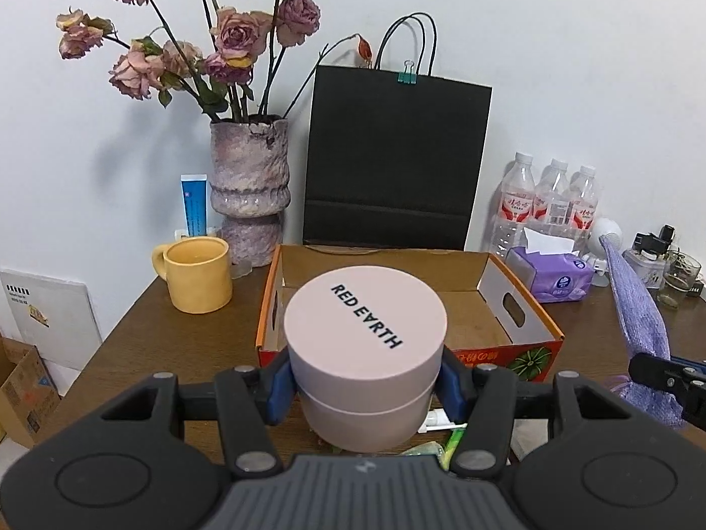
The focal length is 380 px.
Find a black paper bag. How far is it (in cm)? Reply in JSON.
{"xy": [394, 151], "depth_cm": 52.3}
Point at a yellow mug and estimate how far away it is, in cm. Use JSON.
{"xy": [193, 283], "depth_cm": 45.7}
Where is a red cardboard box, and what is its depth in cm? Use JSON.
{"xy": [497, 324], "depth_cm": 52.0}
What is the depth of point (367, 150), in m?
0.522
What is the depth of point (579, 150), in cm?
63.3
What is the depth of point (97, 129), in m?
0.596
